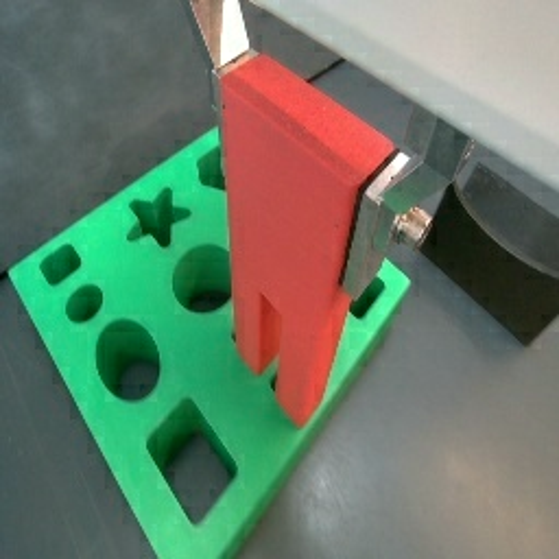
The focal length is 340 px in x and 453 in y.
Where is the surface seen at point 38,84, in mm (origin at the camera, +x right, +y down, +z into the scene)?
(-223, -141, 322)

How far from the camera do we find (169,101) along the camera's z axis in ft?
1.271

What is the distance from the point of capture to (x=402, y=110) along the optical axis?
48.2cm

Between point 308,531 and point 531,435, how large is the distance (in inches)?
7.53

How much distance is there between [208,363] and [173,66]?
0.281 m

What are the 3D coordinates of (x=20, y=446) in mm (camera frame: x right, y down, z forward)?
(-189, 93, 254)

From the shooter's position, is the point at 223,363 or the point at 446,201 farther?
the point at 446,201

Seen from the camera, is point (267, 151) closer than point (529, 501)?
Yes

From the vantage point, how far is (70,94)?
1.102ft

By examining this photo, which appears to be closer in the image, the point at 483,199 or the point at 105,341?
the point at 105,341

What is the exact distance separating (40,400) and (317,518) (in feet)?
0.744

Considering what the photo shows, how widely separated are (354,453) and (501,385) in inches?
5.57

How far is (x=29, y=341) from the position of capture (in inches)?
11.60

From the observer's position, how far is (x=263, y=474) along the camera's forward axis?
0.679 ft

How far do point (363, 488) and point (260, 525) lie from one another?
7.7 cm

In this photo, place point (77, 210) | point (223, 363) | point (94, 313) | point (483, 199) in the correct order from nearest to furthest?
point (223, 363) → point (94, 313) → point (77, 210) → point (483, 199)

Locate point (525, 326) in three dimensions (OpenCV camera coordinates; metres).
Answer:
(0.227, 0.030, 0.305)

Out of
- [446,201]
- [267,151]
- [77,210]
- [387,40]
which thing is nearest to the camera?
[387,40]

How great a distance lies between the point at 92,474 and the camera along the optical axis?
24.8 cm

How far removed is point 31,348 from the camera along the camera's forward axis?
0.292 meters

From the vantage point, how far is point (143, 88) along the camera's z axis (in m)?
0.371

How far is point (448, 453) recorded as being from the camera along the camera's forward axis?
264mm
